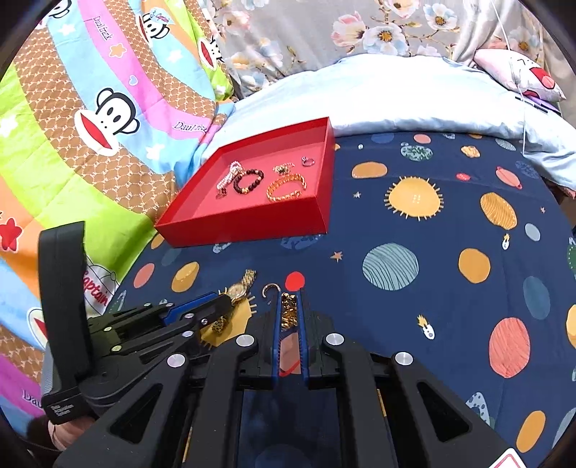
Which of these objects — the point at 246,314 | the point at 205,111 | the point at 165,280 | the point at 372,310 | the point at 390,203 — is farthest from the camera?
the point at 205,111

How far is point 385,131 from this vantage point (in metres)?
0.333

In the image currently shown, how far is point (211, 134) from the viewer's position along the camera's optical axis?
54.0 centimetres

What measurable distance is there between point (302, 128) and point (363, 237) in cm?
26.0

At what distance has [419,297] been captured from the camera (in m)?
0.149

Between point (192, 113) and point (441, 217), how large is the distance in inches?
28.19

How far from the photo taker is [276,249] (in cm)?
23.7

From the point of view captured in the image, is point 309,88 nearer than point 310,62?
Yes

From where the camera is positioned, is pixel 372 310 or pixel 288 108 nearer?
pixel 372 310

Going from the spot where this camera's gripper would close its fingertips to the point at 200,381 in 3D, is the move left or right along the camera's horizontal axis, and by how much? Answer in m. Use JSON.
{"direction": "left", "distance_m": 0.031}

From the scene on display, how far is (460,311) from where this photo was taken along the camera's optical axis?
12.7cm

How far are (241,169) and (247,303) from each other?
0.925 ft

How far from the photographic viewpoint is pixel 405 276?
0.542 ft

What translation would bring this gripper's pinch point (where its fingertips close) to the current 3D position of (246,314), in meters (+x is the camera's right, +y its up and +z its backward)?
(-0.041, -0.030, -0.066)

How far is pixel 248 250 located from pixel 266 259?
0.102ft

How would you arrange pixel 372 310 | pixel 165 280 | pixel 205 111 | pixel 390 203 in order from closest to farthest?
pixel 372 310 < pixel 390 203 < pixel 165 280 < pixel 205 111

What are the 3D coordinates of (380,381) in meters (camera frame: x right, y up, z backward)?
(0.032, -0.049, -0.063)

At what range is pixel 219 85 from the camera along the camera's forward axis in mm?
774

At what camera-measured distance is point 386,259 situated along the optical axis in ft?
0.597

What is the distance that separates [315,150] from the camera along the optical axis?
1.195 feet

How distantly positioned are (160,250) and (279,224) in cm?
22.8

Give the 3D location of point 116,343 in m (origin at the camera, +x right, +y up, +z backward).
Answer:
(-0.115, -0.067, -0.104)

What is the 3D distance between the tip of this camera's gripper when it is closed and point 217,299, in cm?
8.1

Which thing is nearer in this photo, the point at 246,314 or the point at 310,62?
the point at 246,314

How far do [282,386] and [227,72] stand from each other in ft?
3.773

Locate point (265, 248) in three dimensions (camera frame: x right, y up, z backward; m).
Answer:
(-0.026, -0.006, -0.244)

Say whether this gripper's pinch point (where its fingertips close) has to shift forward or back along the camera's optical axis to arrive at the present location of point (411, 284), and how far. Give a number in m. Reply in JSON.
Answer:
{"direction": "forward", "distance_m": 0.030}
